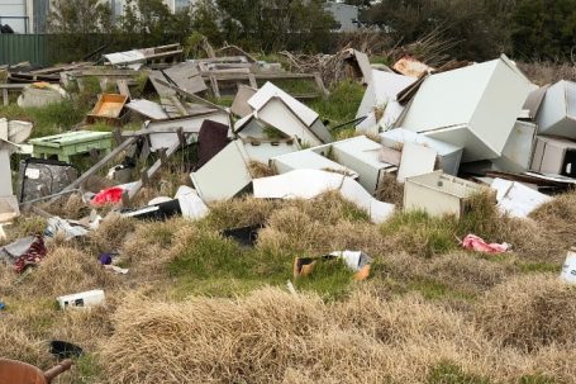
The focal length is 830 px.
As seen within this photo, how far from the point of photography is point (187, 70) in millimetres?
14435

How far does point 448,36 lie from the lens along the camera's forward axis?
23084 millimetres

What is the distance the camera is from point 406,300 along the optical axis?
18.1 ft

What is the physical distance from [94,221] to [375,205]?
9.51ft

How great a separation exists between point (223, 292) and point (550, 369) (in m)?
2.54

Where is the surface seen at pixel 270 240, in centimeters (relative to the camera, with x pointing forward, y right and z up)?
(702, -15, -41)

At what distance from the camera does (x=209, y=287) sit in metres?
6.29

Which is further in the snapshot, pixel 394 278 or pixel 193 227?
pixel 193 227

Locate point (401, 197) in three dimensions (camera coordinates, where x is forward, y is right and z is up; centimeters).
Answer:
(862, 118, -5)

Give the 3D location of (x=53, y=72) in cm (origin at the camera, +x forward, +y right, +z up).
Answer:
(1687, -483, 245)

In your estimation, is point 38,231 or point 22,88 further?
point 22,88

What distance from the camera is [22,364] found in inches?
132

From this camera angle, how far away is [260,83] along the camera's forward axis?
585 inches

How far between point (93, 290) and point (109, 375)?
1.89 m

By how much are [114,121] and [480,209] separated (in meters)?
7.05

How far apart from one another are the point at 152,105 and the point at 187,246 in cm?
620

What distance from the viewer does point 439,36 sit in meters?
22.4

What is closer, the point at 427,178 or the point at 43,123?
the point at 427,178

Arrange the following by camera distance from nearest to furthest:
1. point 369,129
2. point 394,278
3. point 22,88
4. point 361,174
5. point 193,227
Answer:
point 394,278 < point 193,227 < point 361,174 < point 369,129 < point 22,88

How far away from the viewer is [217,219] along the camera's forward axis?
25.5 feet

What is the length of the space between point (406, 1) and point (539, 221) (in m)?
17.4

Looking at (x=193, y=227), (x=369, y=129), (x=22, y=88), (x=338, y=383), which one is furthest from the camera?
(x=22, y=88)

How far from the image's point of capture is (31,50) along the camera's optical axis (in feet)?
74.6
